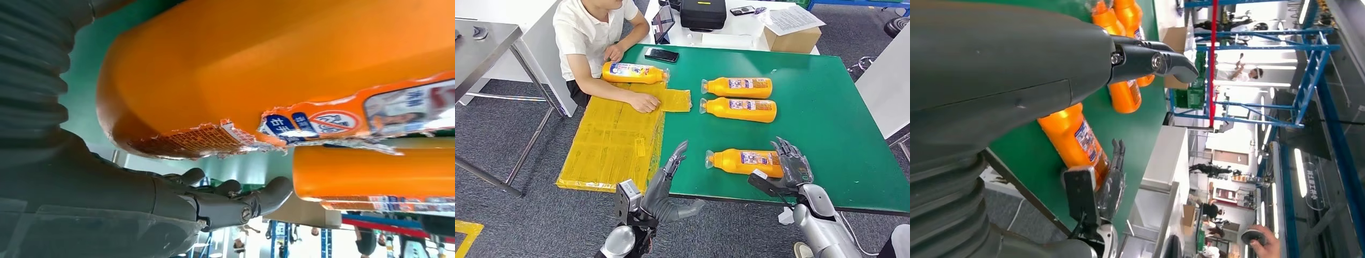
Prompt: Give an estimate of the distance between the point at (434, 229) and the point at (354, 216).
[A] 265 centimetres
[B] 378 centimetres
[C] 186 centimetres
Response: C

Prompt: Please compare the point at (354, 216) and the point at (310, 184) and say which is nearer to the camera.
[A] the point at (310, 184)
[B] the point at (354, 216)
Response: A

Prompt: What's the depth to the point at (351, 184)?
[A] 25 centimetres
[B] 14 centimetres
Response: A

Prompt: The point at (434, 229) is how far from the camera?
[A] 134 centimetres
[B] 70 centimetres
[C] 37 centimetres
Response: B

